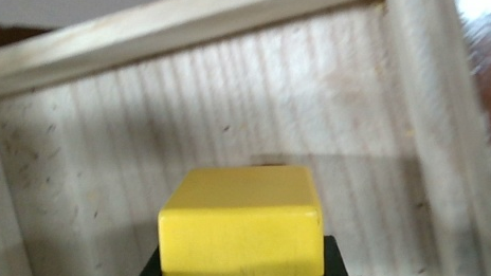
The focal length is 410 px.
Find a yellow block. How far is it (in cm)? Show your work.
Location: (241, 269)
Opposite edges: (160, 266), (324, 260)
Span in the image = sqrt((324 - 160)^2 + (266 - 260)^2) = 164 px
True span ≈ 4.8 cm
Distance = focal length * true span / span in the image = 410 * 4.8 / 164 = 12.0 cm
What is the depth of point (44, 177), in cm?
21.1
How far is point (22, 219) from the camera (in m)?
0.216
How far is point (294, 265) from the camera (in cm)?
11.9
